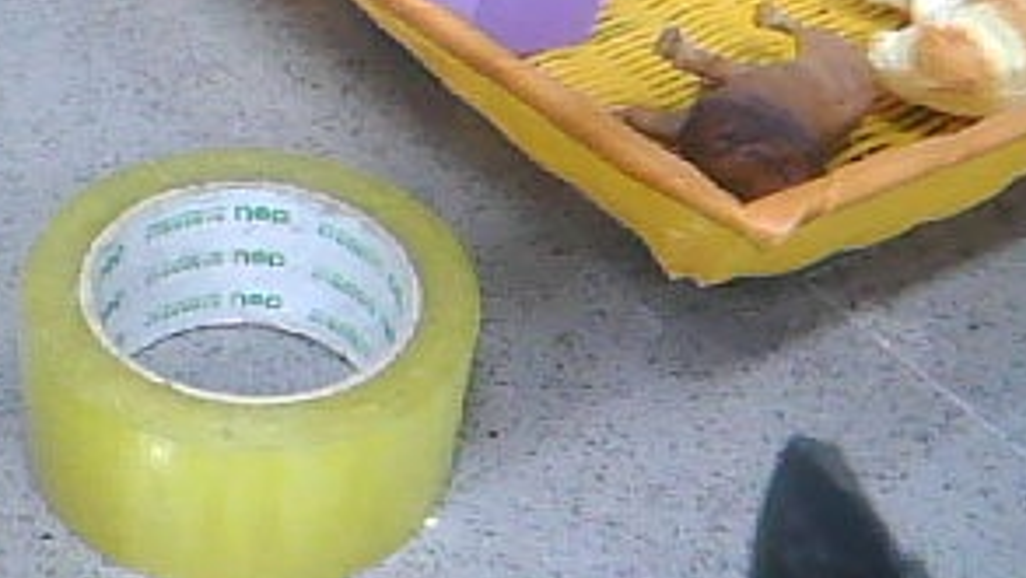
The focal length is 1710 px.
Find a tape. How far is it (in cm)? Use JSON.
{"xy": [194, 485], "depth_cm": 37.9}
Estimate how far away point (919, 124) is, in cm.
56.1
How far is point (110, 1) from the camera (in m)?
0.593
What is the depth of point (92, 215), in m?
0.429
